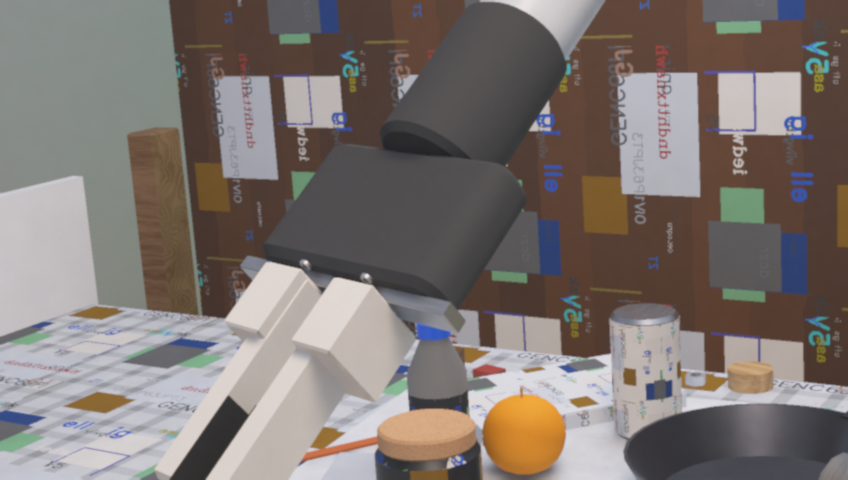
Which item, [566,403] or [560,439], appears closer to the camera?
[560,439]

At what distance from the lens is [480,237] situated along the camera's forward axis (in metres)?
0.495

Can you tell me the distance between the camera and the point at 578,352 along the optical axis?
1901 millimetres

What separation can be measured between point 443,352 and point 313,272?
2.276 feet

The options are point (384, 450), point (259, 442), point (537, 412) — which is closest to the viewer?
point (259, 442)

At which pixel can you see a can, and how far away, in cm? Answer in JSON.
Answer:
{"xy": [644, 365], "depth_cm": 130.7}

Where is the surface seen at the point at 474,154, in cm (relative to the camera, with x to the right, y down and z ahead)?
(1.9, -3.2, 52.4)

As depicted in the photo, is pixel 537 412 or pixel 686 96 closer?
pixel 537 412

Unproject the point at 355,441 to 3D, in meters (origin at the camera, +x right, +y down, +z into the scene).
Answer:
(-0.067, 0.198, 1.363)

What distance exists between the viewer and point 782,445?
1.263 meters

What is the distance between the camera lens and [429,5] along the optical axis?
1905mm

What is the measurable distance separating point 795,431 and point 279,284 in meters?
0.858

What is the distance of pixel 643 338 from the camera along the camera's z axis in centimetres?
130.1

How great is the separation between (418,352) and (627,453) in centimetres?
20.0

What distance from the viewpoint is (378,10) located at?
1.951m

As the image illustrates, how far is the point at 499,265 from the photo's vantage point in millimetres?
1937

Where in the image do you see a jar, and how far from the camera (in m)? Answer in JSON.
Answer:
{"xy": [428, 447], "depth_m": 0.968}

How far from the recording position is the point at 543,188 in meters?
1.874

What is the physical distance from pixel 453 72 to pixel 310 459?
863 mm
